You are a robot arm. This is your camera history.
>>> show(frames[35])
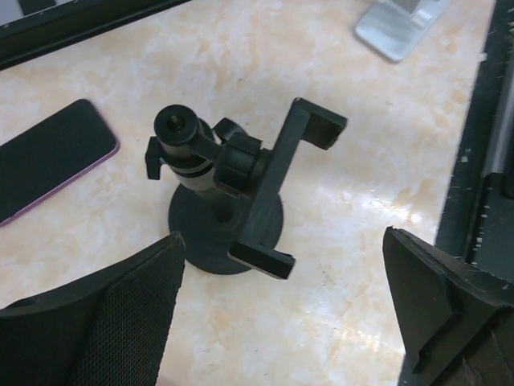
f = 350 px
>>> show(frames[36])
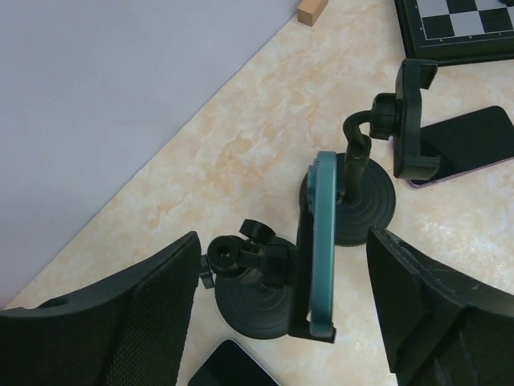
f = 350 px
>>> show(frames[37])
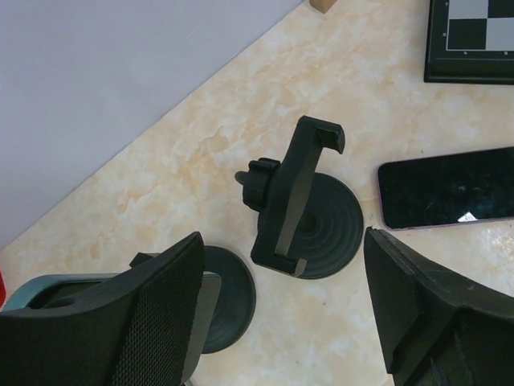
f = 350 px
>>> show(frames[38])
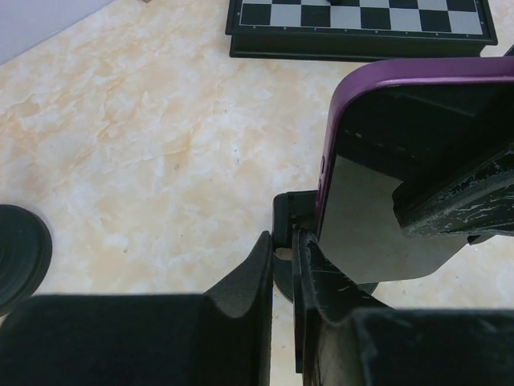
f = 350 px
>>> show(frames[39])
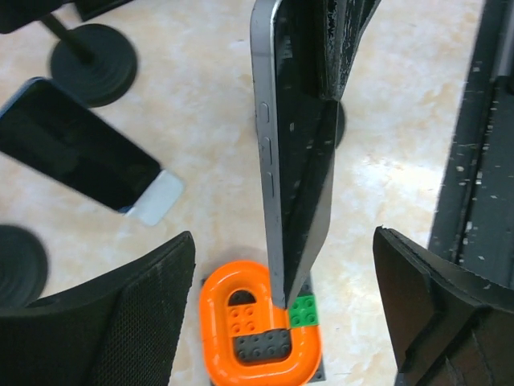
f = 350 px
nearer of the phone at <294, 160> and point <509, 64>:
The phone at <294, 160>.
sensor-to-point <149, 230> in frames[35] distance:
35 cm.
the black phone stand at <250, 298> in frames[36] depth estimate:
38 cm.
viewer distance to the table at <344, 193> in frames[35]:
35 cm.
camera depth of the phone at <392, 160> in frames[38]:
10 cm.
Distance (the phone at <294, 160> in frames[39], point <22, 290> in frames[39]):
42 cm.
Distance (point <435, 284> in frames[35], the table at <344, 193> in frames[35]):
26 cm.
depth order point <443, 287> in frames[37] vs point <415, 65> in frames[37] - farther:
Point <415, 65> in frames[37].
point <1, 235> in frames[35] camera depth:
36 cm.
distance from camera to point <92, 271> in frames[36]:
44 cm.
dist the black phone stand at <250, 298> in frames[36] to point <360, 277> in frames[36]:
12 cm.
